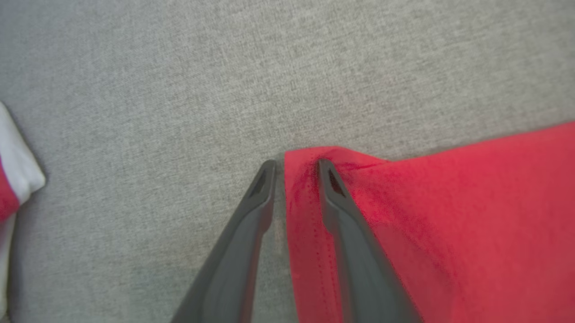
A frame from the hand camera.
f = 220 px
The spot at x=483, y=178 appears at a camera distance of 9.0 centimetres.
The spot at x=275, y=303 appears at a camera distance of 9.6 centimetres.
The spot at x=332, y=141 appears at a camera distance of 9.7 centimetres.
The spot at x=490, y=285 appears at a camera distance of 8.7 centimetres.
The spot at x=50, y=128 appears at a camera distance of 12.1 centimetres.
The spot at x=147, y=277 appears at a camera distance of 10.6 centimetres.
